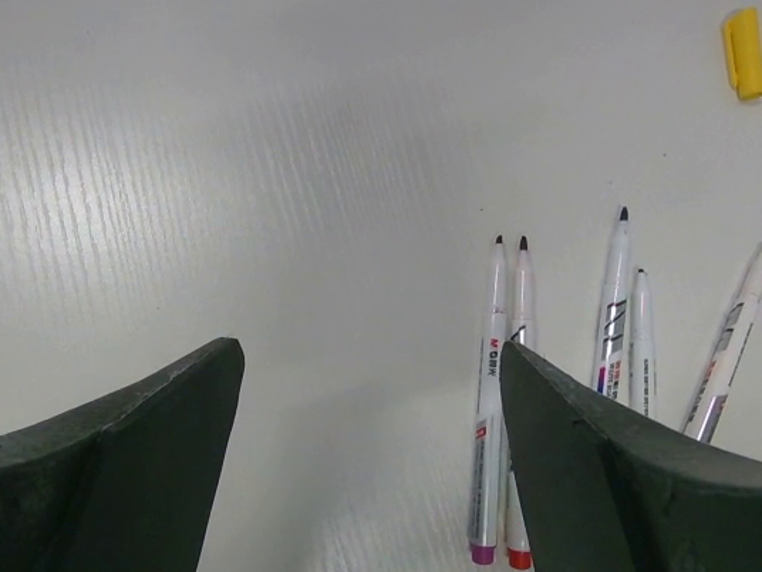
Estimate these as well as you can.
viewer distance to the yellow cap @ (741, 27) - 26 centimeters
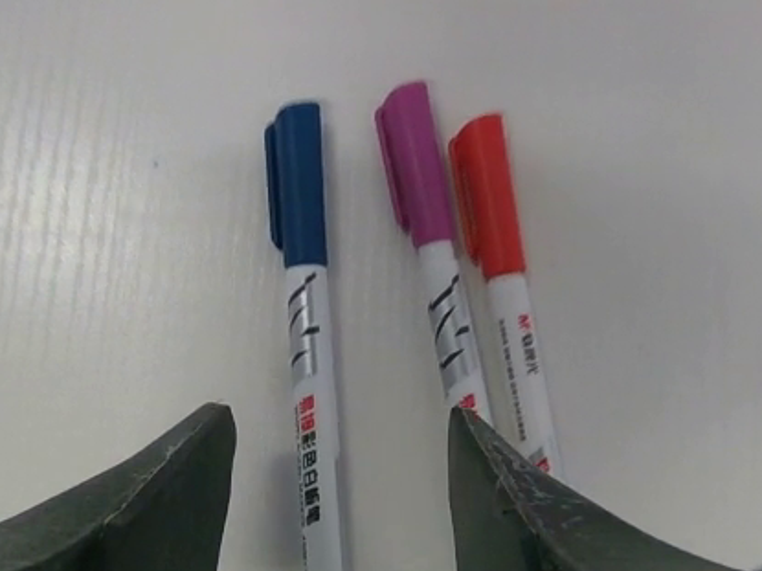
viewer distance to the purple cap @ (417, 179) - 18 centimeters
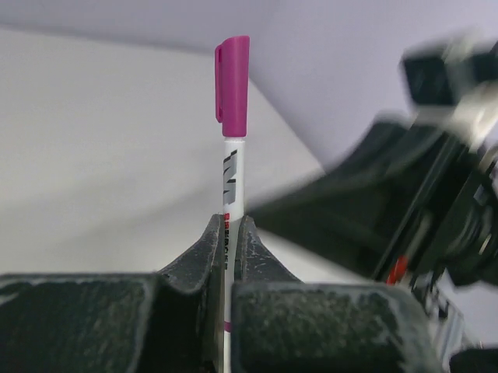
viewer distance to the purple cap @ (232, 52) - 12 centimeters
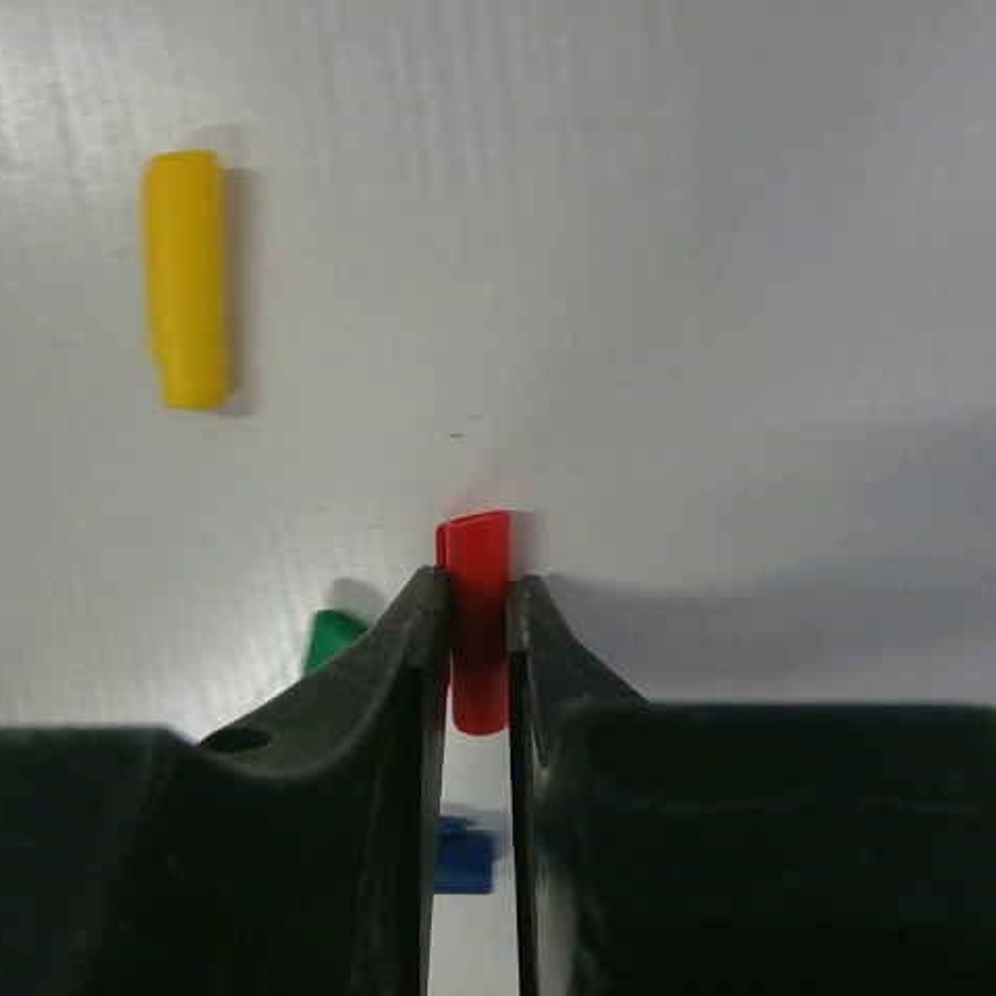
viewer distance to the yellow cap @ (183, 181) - 13 centimeters
